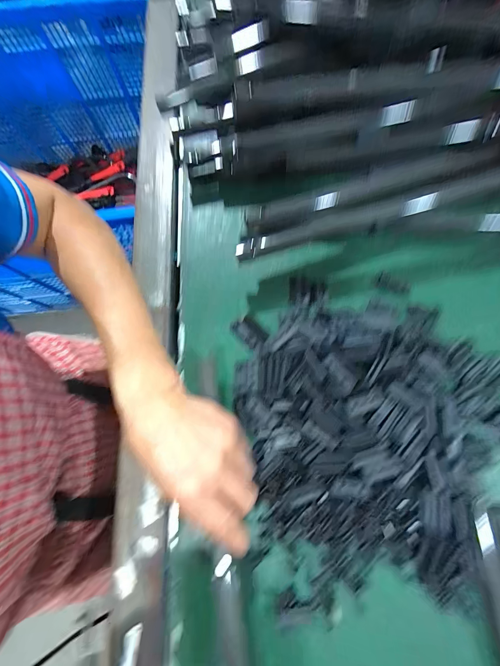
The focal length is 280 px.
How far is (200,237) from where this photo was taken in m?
0.352

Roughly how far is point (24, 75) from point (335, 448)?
137.6 cm

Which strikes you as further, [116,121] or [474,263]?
[116,121]

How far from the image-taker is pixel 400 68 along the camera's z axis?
11.02 inches

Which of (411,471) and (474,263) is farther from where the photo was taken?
(474,263)

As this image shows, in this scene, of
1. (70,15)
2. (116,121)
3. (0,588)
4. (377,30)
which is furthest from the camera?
(116,121)

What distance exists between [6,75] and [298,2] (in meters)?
1.139

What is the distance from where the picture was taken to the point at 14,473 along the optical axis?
218mm

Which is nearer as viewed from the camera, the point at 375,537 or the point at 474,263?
the point at 375,537

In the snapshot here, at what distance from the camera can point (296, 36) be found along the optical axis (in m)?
0.305

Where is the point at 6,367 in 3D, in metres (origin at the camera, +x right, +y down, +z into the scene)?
(-0.192, 0.027, 0.223)

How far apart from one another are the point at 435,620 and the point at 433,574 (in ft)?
0.123

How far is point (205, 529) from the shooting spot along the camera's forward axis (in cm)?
21.0

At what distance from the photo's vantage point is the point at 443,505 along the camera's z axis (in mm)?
264

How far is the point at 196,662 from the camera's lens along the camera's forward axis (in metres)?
0.250

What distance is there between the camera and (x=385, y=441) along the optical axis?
26.7 cm

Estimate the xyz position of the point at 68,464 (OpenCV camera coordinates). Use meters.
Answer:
(-0.214, 0.155, 0.333)

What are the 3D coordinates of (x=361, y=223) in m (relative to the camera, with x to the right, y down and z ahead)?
(0.119, -0.118, 0.302)

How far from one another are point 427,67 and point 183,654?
1.949 feet

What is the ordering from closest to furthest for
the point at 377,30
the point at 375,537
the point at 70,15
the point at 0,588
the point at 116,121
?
1. the point at 0,588
2. the point at 375,537
3. the point at 377,30
4. the point at 70,15
5. the point at 116,121

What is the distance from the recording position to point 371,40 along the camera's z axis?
1.058 feet

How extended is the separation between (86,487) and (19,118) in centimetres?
133.1

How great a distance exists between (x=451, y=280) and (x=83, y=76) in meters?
1.232
